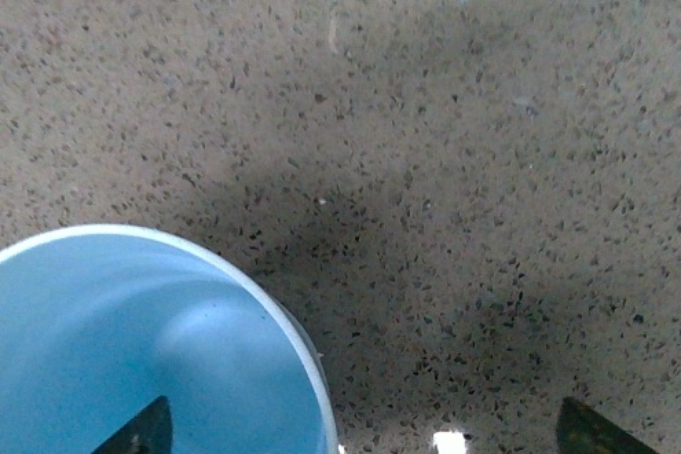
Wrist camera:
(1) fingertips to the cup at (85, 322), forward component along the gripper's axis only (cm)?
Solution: 3.0 centimeters
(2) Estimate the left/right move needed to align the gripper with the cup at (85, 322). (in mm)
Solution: left by 60 millimeters
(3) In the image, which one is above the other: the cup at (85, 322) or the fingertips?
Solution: the cup at (85, 322)
